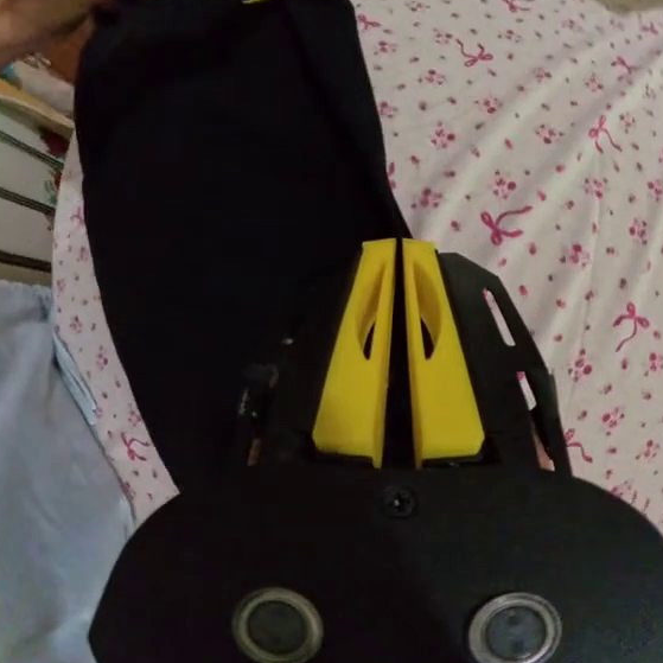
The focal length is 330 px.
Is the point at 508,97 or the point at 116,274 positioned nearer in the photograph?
the point at 508,97

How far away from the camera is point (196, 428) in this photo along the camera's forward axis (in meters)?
0.222

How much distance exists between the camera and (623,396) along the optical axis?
0.161m

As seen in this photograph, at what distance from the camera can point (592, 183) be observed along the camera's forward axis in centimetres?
15.7

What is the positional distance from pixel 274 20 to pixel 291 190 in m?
0.153

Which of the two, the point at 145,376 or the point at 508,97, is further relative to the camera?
the point at 145,376

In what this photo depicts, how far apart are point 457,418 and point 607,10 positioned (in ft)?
1.236

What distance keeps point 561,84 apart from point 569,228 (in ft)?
0.380

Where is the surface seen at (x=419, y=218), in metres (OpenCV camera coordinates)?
(0.052, -0.067, 0.188)

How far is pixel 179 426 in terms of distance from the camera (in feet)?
0.735

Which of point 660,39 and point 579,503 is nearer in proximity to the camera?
point 579,503

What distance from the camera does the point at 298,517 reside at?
0.175 feet

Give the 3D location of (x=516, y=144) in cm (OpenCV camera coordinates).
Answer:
(11.9, -11.8, 16.9)

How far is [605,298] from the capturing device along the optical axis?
0.161m

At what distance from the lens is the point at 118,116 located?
214 millimetres

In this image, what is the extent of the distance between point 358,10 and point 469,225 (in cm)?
21.3

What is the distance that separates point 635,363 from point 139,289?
0.336 meters

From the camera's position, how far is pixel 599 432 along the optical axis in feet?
0.544

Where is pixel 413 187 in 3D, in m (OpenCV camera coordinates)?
(0.049, -0.087, 0.188)

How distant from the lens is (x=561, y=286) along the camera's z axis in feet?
0.551

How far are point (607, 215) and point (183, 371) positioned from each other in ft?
0.980
